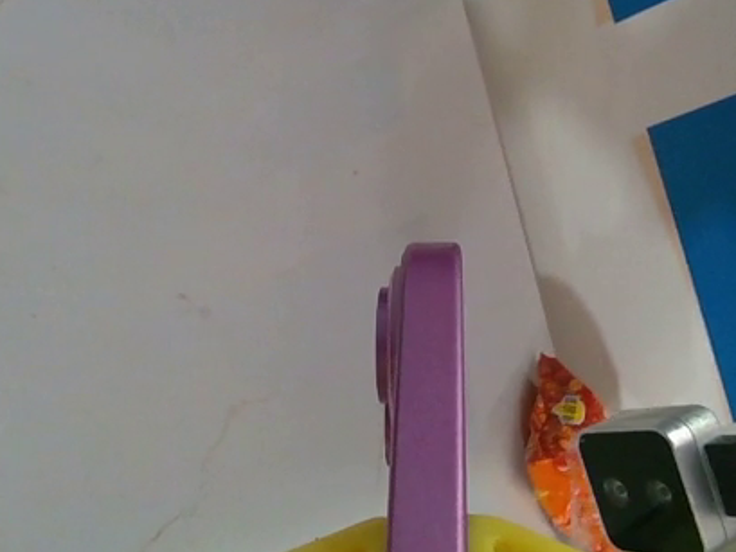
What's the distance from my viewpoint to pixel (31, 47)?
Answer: 10.5 inches
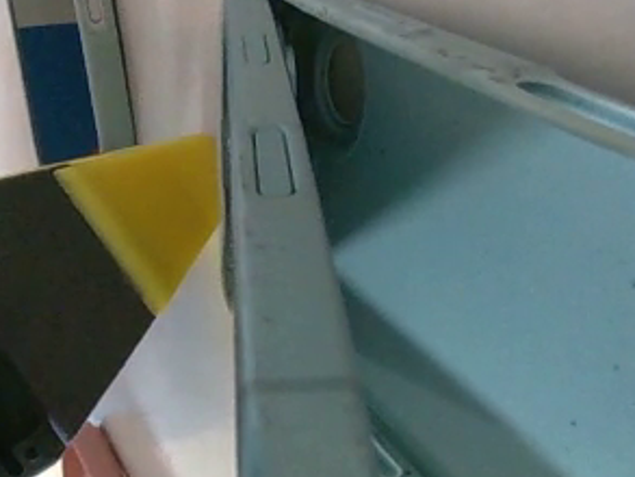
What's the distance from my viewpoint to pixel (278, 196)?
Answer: 3.4 inches
